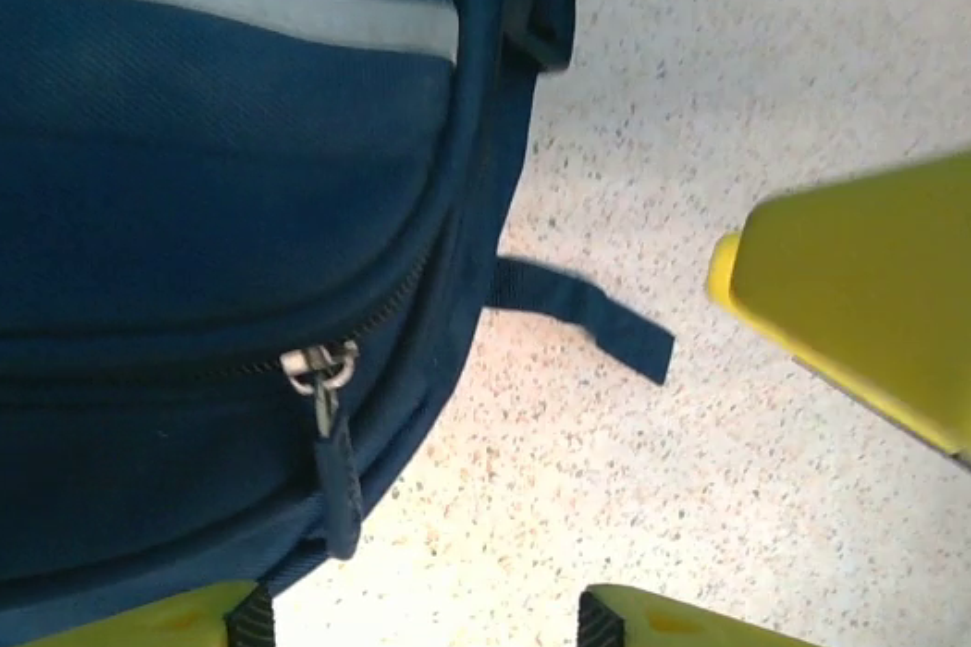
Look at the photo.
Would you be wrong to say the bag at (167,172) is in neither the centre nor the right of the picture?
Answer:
no
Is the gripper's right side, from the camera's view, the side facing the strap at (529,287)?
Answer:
yes
